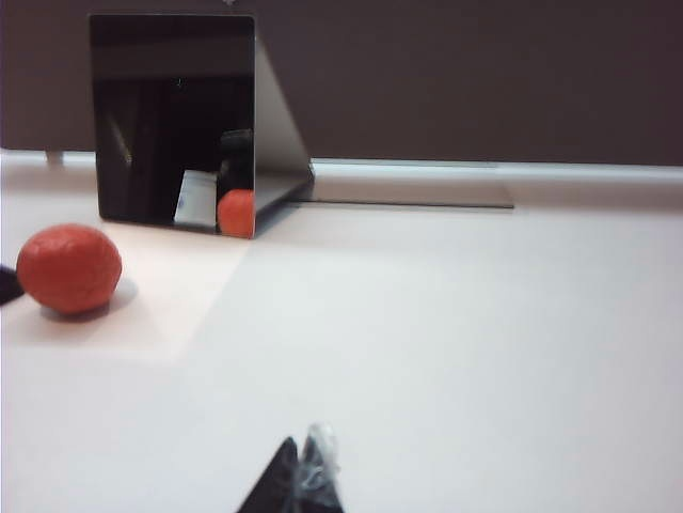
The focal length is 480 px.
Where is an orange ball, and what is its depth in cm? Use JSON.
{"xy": [69, 262], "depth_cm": 37.5}
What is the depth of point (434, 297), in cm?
43.3
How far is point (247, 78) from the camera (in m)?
0.499
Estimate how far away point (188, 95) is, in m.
0.519
